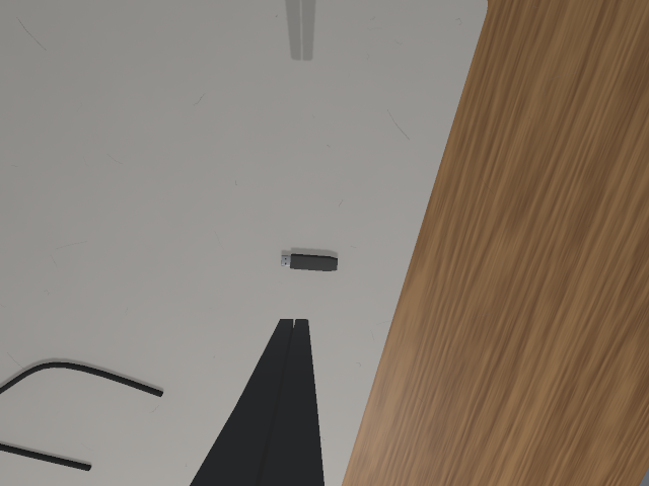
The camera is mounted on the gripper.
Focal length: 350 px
Which sits further from the lens, the spot at (616, 331) or the spot at (178, 1)?
a: the spot at (178, 1)
b: the spot at (616, 331)
b
Which sits further from the lens, the plug at pixel (309, 262) or the spot at (377, 444)?
a: the spot at (377, 444)
b: the plug at pixel (309, 262)
a
dist the plug at pixel (309, 262) to the spot at (31, 350)?
a: 23.9 centimetres
b: 43.3 centimetres
c: 13.2 centimetres
d: 78.5 centimetres
a
Give me the range from the camera to the spot at (31, 350).
a: 14.2 centimetres
b: 28.0 centimetres
b
